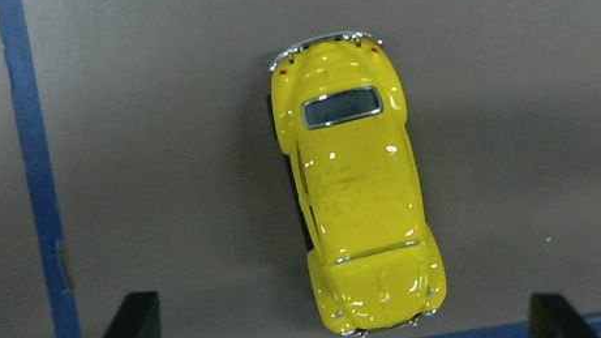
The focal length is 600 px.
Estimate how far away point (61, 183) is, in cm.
22.7
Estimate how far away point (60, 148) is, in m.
0.225
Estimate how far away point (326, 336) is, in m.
0.236
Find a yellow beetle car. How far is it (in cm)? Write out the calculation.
Position in the image: (338, 102)
Endpoints: (322, 35), (388, 327)
Span in pixels = sqrt((388 - 322)^2 + (327 - 35)^2) = 299 px
Physical span ≈ 10.2 cm
Depth = focal length * physical span / span in pixels = 600 * 10.2 / 299 = 20.5 cm
